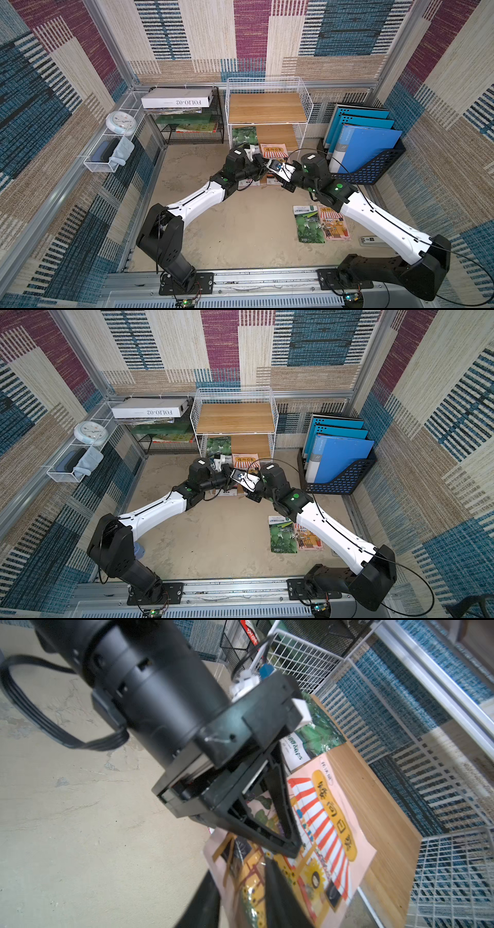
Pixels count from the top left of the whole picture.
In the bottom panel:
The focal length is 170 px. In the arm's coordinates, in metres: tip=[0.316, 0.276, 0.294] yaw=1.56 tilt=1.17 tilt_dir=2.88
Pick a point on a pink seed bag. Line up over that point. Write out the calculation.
Pink seed bag: pixel (333, 833)
Going straight down, the gripper lands at: (240, 872)
Error right in the image: about 0.109 m
Error up in the image: about 0.041 m
Image right, in the arm's axes = (cos(yaw), sin(yaw)) = (cos(1.56), sin(1.56)) = (0.011, 1.000)
Image up, in the arm's axes = (-sin(yaw), cos(yaw)) = (-1.000, 0.011)
Move = error right * image right + error up * image up = 0.109 * (0.011, 1.000) + 0.041 * (-1.000, 0.011) = (-0.040, 0.109) m
New position = tip + move = (0.316, 0.276) + (-0.040, 0.109) = (0.276, 0.385) m
Distance to move = sqrt((-0.040)^2 + 0.109^2) = 0.116 m
Already lined up (within 0.02 m)? 0.116 >= 0.02, so no
